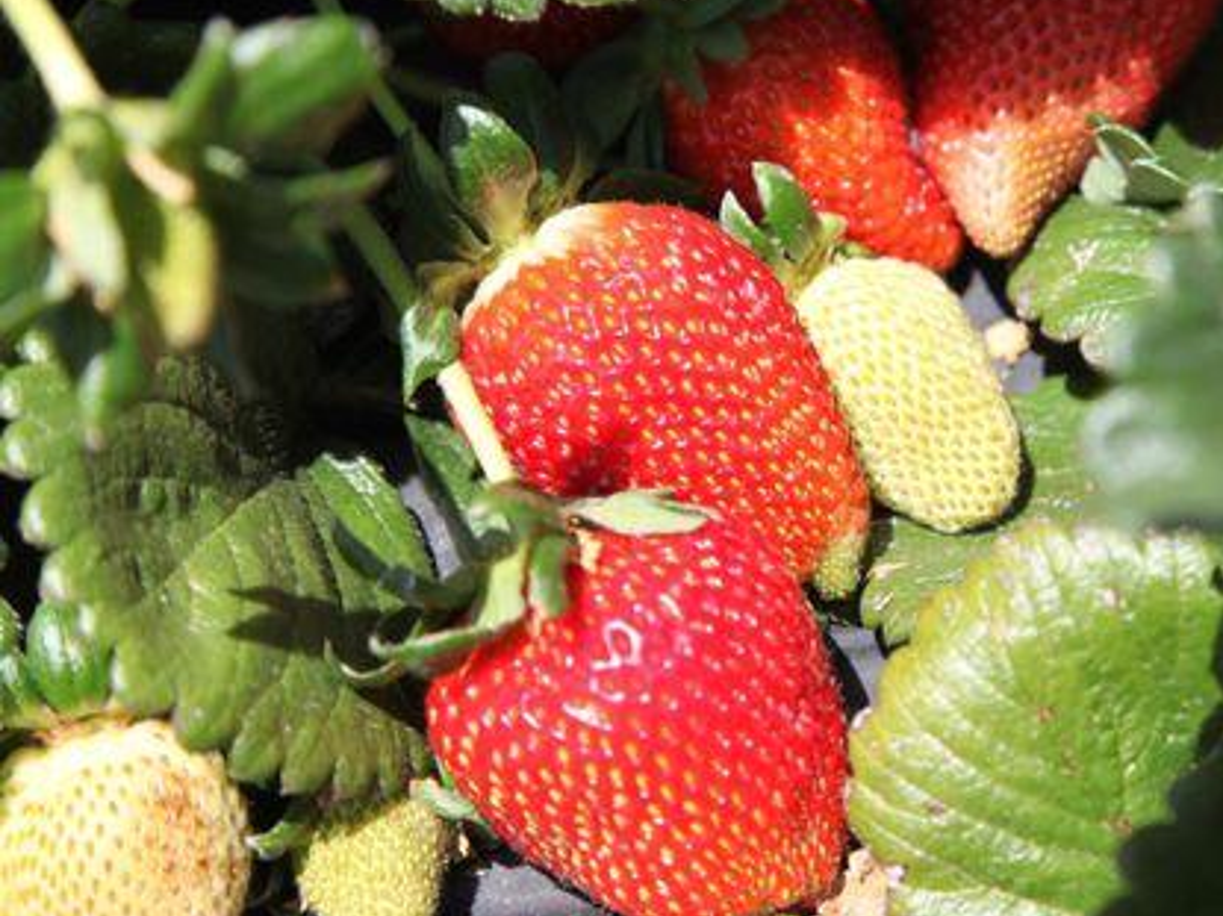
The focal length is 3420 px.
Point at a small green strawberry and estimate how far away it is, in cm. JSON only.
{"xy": [894, 366], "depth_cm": 35.5}
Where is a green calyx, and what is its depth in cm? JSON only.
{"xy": [520, 569], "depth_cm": 32.1}
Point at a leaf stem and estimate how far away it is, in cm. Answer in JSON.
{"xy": [384, 245], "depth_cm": 33.9}
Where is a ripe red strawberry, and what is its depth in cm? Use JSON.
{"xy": [1047, 10], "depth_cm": 36.7}
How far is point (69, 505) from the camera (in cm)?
31.6
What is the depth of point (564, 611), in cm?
32.1
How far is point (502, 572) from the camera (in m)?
0.322
